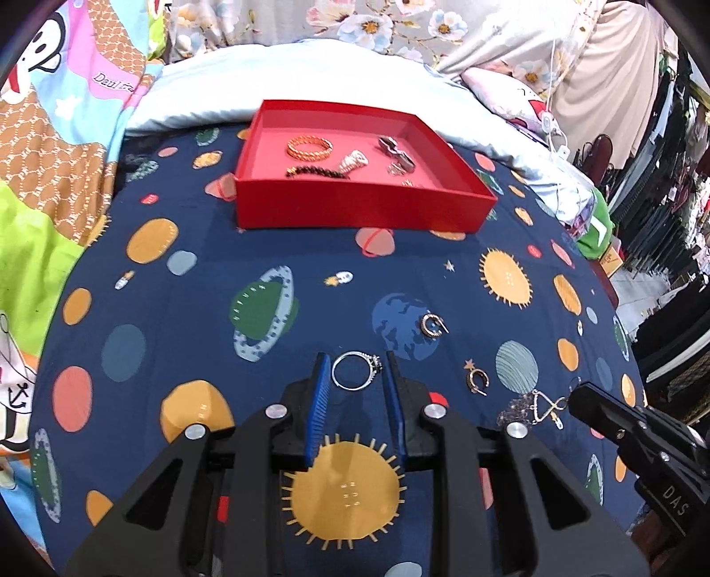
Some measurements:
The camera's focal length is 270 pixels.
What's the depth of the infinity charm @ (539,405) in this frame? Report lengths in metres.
0.171 metres, roughly.
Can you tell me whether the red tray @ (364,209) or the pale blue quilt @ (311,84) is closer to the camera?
That's the red tray.
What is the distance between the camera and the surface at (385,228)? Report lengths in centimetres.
About 24.8 centimetres.
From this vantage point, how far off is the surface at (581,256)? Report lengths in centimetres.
Close to 33.8 centimetres.
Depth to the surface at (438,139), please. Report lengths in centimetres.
Its depth is about 32.3 centimetres.
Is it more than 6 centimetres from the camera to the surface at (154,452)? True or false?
True.
